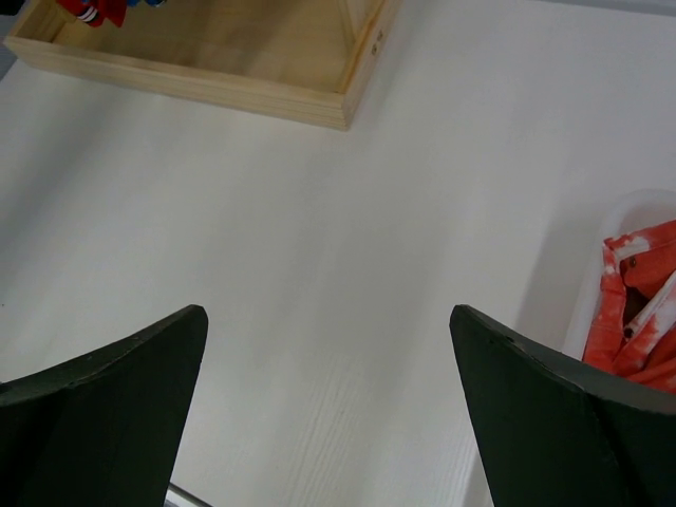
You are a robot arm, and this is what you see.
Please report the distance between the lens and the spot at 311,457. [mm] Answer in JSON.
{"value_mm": 399}

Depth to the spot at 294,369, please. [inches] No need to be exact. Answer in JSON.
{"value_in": 17}

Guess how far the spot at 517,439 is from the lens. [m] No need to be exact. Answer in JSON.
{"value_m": 0.10}

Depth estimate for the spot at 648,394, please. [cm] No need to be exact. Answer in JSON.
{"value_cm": 7}

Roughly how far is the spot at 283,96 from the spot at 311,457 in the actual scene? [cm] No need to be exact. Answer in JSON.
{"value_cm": 41}

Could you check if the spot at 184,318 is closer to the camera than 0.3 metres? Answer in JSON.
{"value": true}

